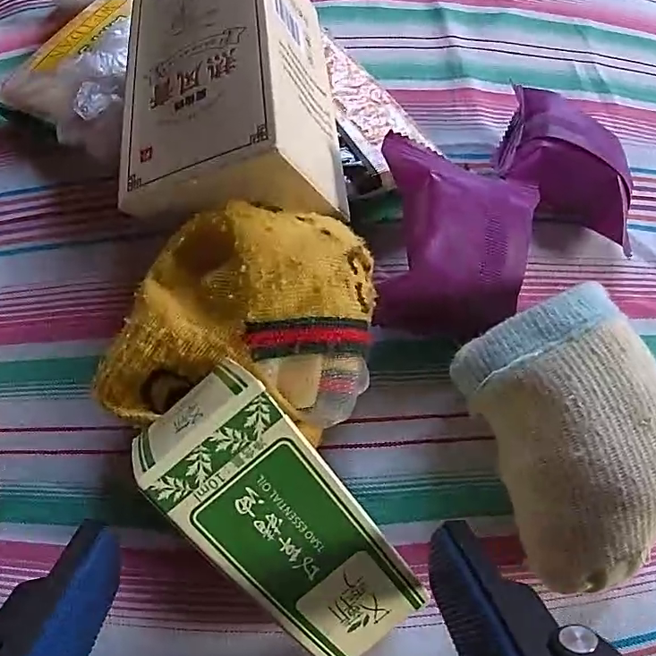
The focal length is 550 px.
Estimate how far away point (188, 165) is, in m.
0.14
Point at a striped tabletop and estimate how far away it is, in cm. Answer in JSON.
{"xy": [643, 50], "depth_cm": 20.9}
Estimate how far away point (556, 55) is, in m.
0.21
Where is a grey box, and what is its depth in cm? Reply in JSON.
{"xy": [214, 86], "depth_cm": 13.5}
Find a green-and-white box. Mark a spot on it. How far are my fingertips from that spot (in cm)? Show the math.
Where the fingertips would meet: at (277, 529), depth: about 12.9 cm
Green-and-white box: at (276, 524), depth: about 10.9 cm
Forward = object depth - fingertip depth = 10.9 - 12.9 = -2.0 cm
Right of the fingertips: about 0.0 cm
Down from the fingertips: about -0.7 cm
Straight-line distance = sqrt(forward^2 + right^2 + down^2) = sqrt((-2.0)^2 + 0.0^2 + (-0.7)^2) = 2.1 cm
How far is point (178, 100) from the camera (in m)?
0.14
